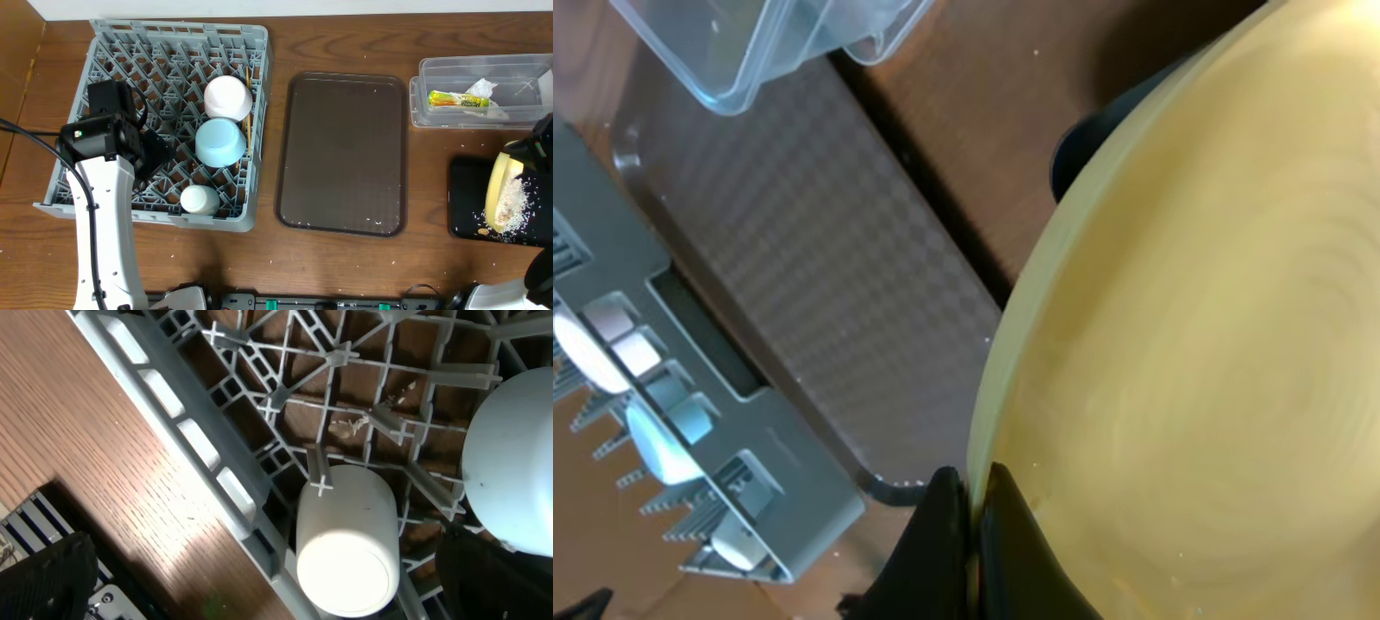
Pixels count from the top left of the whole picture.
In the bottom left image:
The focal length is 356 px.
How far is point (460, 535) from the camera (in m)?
0.085
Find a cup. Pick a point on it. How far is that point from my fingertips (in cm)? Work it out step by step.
Where the fingertips would meet: pixel (257, 550), depth ≈ 9.5 cm
Cup: pixel (347, 543), depth ≈ 19.8 cm
Ahead = object depth - fingertip depth = 19.8 - 9.5 = 10.3 cm
Right of the fingertips ≈ 4.9 cm
Down from the fingertips ≈ 3.3 cm
Total distance = √(ahead² + right² + down²) = √(10.3² + 4.9² + 3.3²) = 11.9 cm
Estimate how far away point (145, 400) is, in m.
0.203
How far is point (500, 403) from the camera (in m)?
0.207
